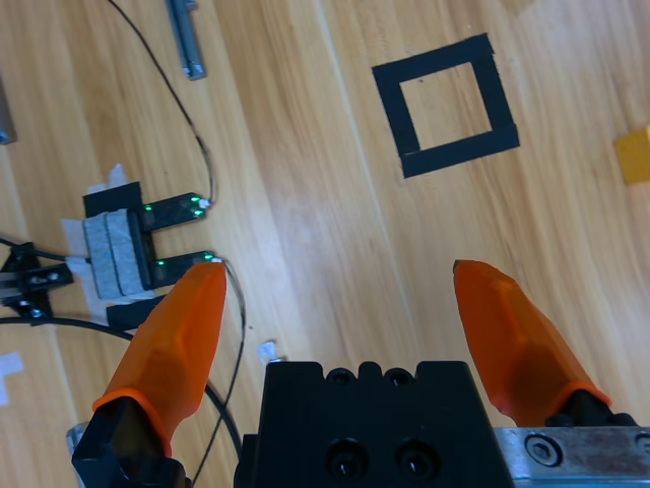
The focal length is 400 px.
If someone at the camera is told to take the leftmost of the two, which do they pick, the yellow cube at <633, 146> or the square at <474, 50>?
the square

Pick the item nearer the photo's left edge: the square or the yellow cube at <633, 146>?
the square

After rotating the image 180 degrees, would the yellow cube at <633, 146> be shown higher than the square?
yes

